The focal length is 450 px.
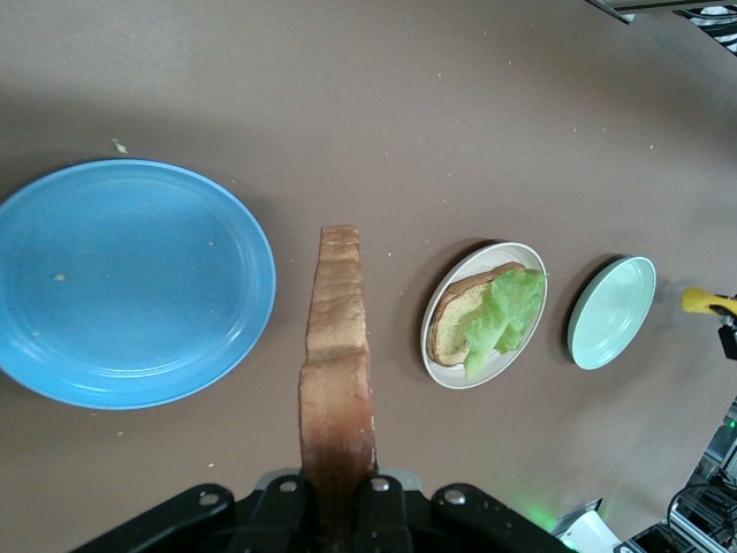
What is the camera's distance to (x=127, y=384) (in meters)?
0.354

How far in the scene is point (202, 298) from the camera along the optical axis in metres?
0.366

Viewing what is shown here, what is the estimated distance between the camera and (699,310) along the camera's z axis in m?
0.773

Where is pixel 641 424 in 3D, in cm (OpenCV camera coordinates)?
(62.0, 32.9, 101.9)

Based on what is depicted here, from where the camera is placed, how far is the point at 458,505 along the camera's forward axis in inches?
4.13

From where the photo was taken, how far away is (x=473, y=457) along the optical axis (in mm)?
698

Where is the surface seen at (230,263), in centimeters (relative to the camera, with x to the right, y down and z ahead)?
(-11.6, -1.5, 36.3)

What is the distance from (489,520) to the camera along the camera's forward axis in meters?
0.100

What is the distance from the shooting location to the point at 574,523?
1040 mm

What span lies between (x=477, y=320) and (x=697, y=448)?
50.97 inches

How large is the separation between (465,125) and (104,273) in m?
0.345

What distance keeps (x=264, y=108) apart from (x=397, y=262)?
0.201 m

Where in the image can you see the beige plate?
(493, 368)

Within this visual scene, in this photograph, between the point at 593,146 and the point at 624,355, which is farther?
the point at 624,355

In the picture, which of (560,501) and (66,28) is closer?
(66,28)

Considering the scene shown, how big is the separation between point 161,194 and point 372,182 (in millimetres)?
181

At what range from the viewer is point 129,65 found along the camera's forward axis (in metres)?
0.287

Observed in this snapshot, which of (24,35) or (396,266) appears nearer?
(24,35)
